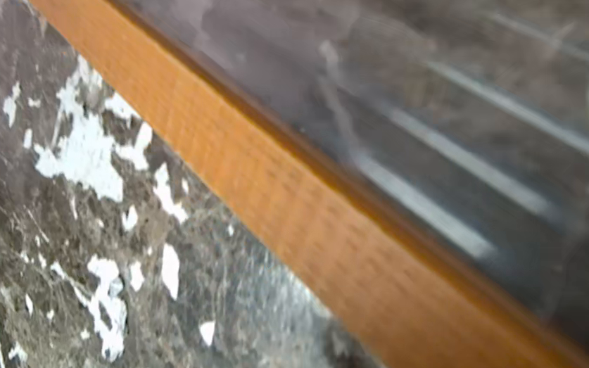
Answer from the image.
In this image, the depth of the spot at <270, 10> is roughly 12.0 centimetres.
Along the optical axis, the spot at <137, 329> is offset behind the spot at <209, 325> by 2.1 centimetres.
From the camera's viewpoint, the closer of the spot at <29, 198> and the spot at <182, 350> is the spot at <182, 350>.
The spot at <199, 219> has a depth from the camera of 13.9 centimetres.
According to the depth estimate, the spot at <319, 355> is 11.6 centimetres from the camera.
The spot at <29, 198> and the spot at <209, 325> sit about 12.1 centimetres from each other.
